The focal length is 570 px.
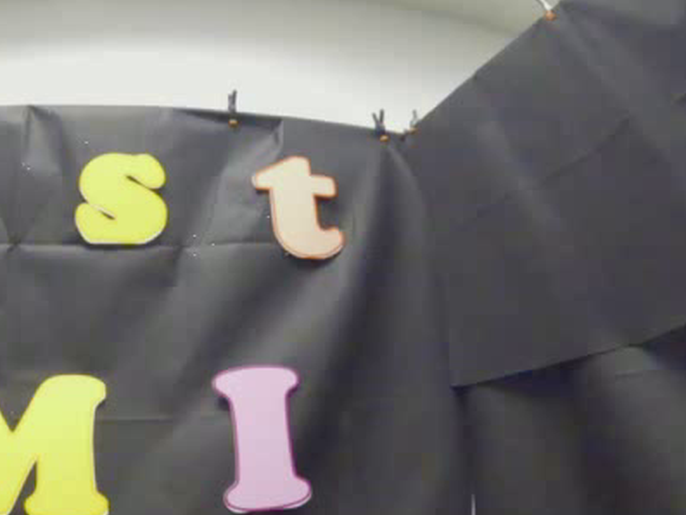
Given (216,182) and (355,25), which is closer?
(216,182)

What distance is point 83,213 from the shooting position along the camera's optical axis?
1091mm

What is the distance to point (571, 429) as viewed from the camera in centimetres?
90.9

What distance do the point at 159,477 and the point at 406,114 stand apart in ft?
4.255

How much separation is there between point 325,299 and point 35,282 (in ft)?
1.951

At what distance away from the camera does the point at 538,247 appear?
106.4 cm

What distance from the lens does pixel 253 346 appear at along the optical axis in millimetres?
1057

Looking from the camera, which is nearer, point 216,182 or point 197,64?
point 216,182

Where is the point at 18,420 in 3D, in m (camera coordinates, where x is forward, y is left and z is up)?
(0.822, 0.571, -0.326)

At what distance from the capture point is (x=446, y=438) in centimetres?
109.3

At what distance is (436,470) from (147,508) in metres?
0.580

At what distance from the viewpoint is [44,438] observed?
0.823 meters

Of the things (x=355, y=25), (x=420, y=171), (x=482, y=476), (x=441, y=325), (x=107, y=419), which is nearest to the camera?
(x=107, y=419)

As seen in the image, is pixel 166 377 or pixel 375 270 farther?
pixel 375 270

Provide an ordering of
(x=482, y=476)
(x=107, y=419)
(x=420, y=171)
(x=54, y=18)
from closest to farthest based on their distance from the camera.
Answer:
1. (x=107, y=419)
2. (x=482, y=476)
3. (x=420, y=171)
4. (x=54, y=18)

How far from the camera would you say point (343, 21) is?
2.440m

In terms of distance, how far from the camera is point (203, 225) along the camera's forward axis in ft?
3.856

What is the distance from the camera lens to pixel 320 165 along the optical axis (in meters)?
1.371

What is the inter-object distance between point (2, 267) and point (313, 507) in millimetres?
822

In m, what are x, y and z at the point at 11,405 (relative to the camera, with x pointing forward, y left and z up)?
(0.832, 0.590, -0.295)

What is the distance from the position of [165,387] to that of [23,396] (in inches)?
10.65

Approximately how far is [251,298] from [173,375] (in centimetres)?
24.2

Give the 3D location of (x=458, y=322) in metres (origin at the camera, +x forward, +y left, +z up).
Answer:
(1.193, -0.256, -0.145)
